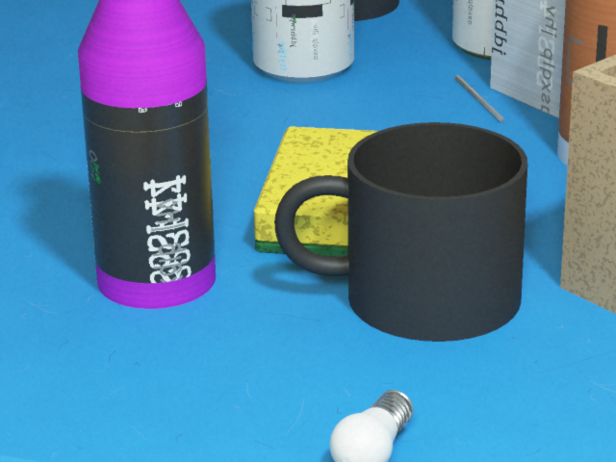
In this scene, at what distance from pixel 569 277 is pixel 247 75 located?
341mm

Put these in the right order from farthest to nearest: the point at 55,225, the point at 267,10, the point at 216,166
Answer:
the point at 267,10 > the point at 216,166 > the point at 55,225

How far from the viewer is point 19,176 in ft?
3.334

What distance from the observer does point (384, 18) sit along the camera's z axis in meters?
1.235

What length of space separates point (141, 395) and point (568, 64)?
0.340 metres

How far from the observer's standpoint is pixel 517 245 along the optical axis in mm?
845

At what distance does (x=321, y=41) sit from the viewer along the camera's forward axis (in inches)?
44.00

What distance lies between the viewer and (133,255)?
864 mm

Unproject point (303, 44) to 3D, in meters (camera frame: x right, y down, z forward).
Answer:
(-0.003, -0.120, 1.116)

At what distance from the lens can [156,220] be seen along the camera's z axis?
33.64 inches

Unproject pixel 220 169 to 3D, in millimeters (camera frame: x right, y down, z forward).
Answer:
(-51, -36, 1020)

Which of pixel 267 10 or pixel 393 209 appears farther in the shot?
pixel 267 10

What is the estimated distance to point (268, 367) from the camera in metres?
0.827

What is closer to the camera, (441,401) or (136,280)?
(441,401)

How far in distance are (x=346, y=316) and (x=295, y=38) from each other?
299mm

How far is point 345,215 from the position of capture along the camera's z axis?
0.910 m

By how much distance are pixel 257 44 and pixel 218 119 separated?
7.7 centimetres
